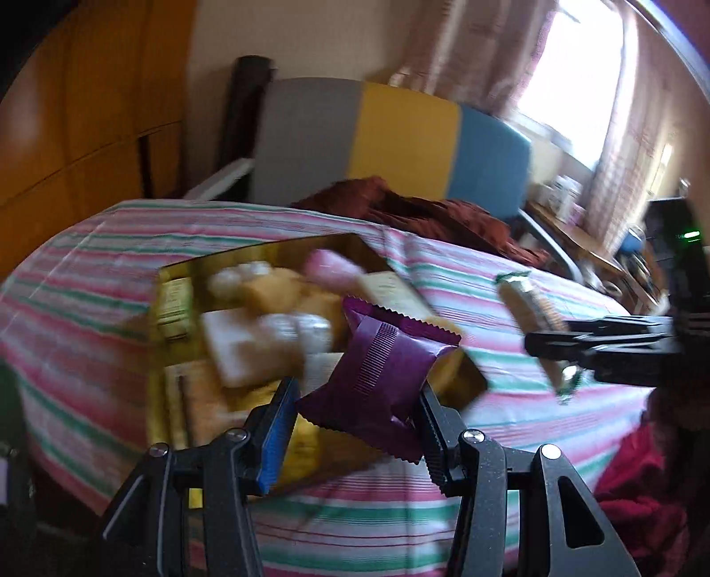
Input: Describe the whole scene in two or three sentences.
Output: A black gripper holds a purple packet over an open box of mixed items on a surface covered with a striped cloth. On the right, another black gripper holds a packet, and a panel in grey, yellow and blue stands behind a crumpled rust-coloured cloth. Wooden panels line the left side, and a bright window with curtains is at the upper right.
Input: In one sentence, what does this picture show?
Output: A robot gripper holds a shiny purple packet above an open box of assorted items on a striped cloth.
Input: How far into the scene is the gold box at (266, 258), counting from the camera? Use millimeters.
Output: 340
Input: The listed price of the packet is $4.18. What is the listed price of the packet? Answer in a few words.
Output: $4.18
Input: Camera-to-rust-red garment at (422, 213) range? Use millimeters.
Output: 631
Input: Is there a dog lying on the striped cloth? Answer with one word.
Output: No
